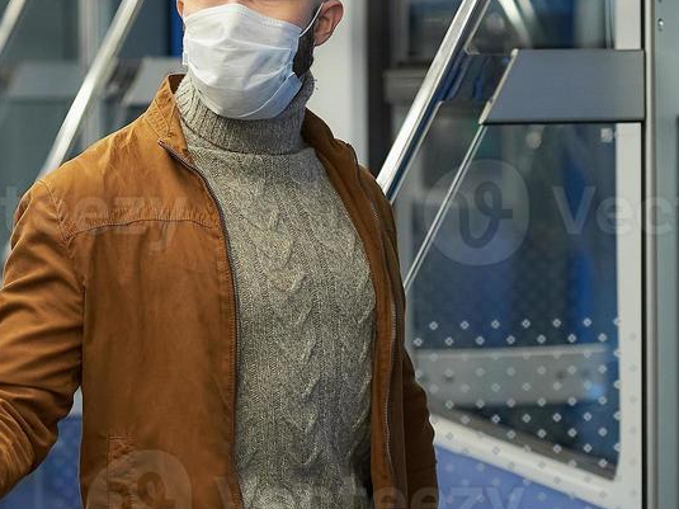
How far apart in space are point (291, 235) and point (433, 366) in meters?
2.16

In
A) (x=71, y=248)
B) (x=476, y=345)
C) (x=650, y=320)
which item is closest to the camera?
(x=71, y=248)

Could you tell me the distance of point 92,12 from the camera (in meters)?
6.36

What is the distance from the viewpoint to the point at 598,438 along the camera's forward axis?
4.08 m

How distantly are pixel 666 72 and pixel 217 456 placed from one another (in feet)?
4.81

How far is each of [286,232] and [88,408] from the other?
298mm

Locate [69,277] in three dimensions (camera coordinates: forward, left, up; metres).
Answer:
(2.22, 0.29, -0.02)

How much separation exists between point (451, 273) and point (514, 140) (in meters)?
0.36

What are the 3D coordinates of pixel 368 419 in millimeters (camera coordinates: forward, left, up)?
(2361, -33, -186)

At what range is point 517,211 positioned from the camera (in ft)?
14.5

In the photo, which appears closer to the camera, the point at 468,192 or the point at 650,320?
the point at 650,320

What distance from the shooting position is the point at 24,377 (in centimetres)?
219

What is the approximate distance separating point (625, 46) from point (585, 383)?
737mm

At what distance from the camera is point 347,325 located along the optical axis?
91.7 inches

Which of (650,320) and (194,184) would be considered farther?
(650,320)

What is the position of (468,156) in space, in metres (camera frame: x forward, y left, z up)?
(3.49, -0.21, 0.16)

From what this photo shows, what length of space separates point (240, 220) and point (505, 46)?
88.1 inches

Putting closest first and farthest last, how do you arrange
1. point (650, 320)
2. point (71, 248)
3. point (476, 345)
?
point (71, 248) < point (650, 320) < point (476, 345)

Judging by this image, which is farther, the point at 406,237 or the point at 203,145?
the point at 406,237

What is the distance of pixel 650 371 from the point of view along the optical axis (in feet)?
11.6

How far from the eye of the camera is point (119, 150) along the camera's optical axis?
230 cm

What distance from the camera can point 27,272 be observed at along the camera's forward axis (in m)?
2.23

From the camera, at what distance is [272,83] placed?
230 centimetres
